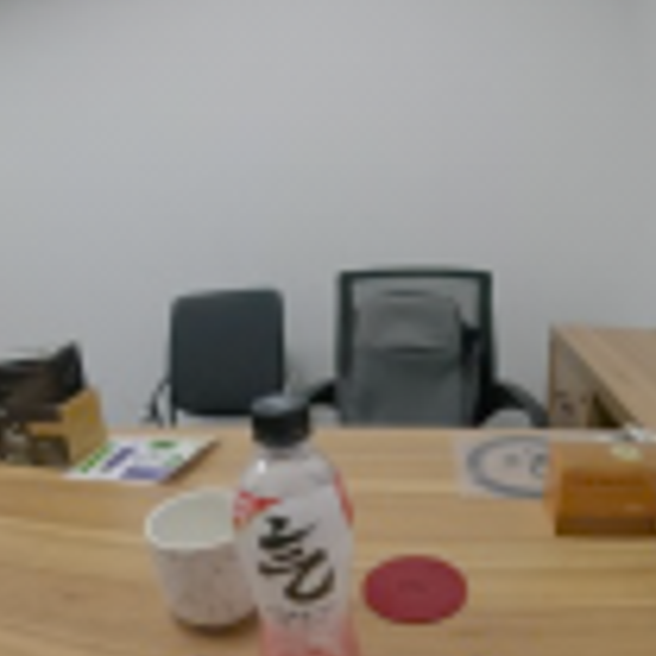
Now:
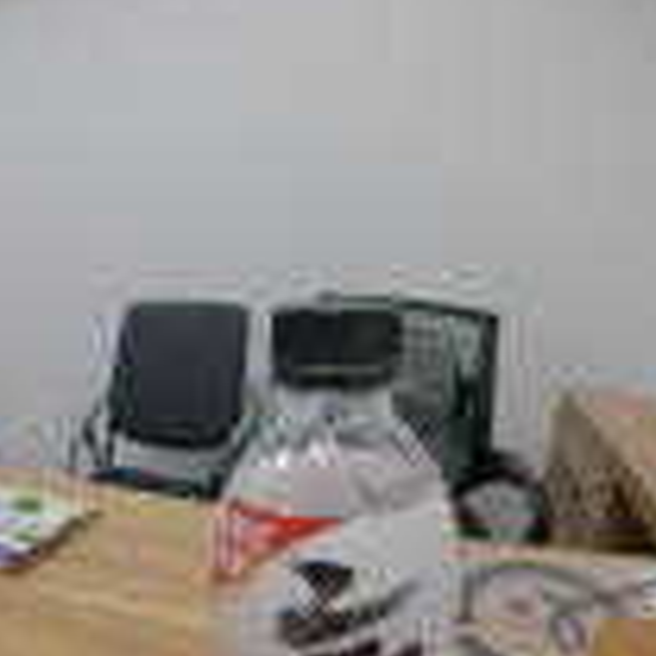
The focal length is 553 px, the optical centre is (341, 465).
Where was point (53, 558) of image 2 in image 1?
[199, 469]
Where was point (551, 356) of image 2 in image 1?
[542, 301]
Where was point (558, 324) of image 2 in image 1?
[544, 273]
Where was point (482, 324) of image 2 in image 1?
[477, 281]
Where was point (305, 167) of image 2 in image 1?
[311, 164]
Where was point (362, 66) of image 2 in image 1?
[347, 70]
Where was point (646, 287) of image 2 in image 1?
[617, 232]
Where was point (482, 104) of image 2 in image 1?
[455, 91]
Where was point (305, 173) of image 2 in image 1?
[311, 169]
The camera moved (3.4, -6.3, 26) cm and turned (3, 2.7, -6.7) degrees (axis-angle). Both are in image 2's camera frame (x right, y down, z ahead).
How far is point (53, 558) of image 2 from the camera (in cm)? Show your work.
Same point in image 1: (199, 469)
Lens distortion: too large to triangulate
Depth: about 43.6 cm
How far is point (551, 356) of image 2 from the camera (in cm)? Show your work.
Same point in image 1: (542, 301)
Lens distortion: too large to triangulate
Depth: about 148.9 cm
